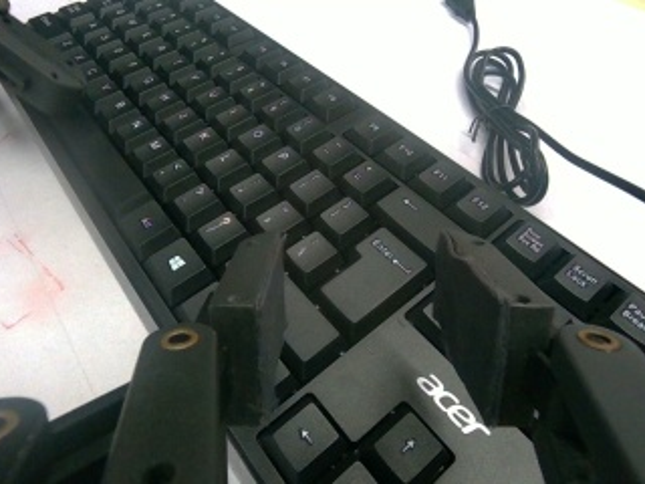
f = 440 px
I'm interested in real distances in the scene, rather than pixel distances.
Length of the straight line joining the spot at (357,428) and the spot at (301,95)? Answer: 14.8 cm
Next: the spot at (275,446) or the spot at (547,107), which is closer to the camera? Answer: The spot at (275,446)
Need to know the nearer one: the spot at (1,388) or the spot at (357,428). Answer: The spot at (357,428)
What's the camera's distance to the spot at (527,53)? Answer: 26.6 cm
From the camera's point of view, which is nearer: the spot at (438,164) or the spot at (301,95)? Answer: The spot at (438,164)
Let me check the distance from the spot at (1,388) to the spot at (527,53). Answer: 30.9 cm
